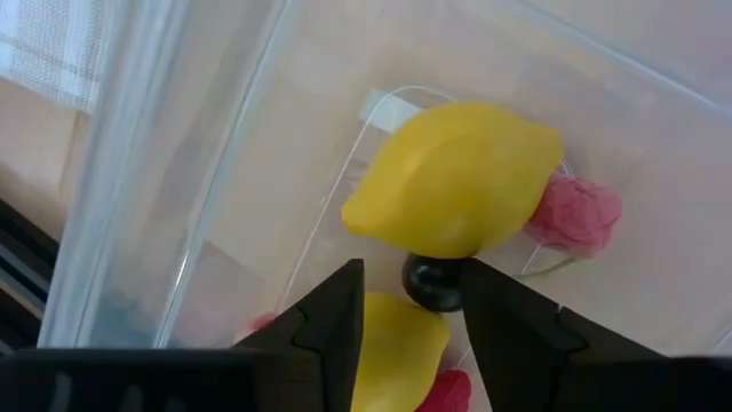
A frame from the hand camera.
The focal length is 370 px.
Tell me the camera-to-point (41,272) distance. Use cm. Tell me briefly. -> Its depth is about 17.8cm.
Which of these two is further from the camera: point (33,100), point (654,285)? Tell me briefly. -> Farther: point (33,100)
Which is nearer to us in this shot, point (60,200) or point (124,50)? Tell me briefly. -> Point (124,50), by the look of it.
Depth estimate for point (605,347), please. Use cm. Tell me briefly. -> Close to 5.9cm.
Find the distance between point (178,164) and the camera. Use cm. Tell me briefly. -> 15.9cm from the camera.
